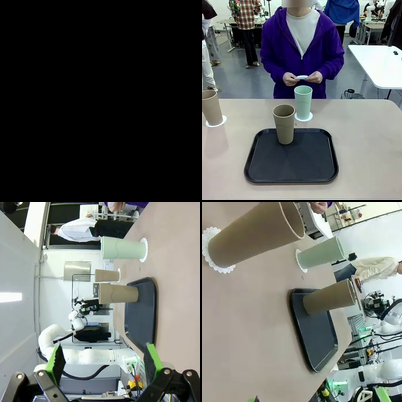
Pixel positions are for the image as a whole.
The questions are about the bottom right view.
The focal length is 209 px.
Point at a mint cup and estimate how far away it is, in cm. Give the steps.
Location: (322, 252)
Opposite edges: (319, 244), (324, 264)
Span in pixels = √((324 − 319)² + (264 − 244)²) = 21 px
Physical span ≈ 7.5 cm
Distance from the camera = focal length × physical span ÷ span in pixels = 209 × 7.5 ÷ 21 = 74.6 cm
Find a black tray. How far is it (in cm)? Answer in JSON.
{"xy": [317, 334], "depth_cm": 72.4}
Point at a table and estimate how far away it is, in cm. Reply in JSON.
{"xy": [207, 339], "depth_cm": 27.6}
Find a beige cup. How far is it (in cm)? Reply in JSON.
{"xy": [253, 231], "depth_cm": 27.7}
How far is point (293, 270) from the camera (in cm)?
67.0
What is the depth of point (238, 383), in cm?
31.3
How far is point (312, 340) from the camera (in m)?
0.66
